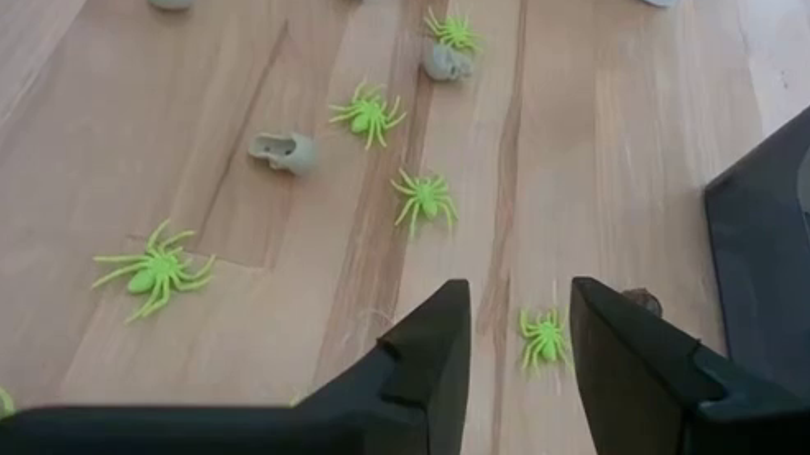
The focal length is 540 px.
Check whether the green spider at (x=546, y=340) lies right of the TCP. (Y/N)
Y
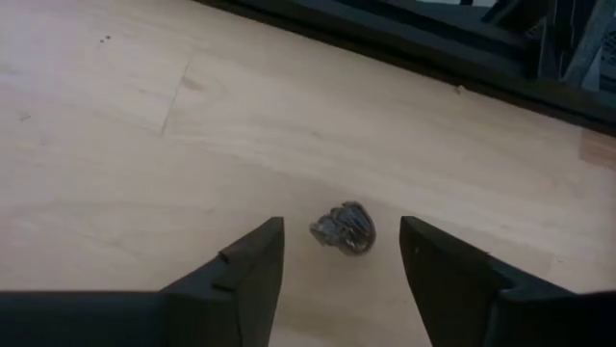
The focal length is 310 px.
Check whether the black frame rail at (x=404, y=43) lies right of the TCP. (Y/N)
Y
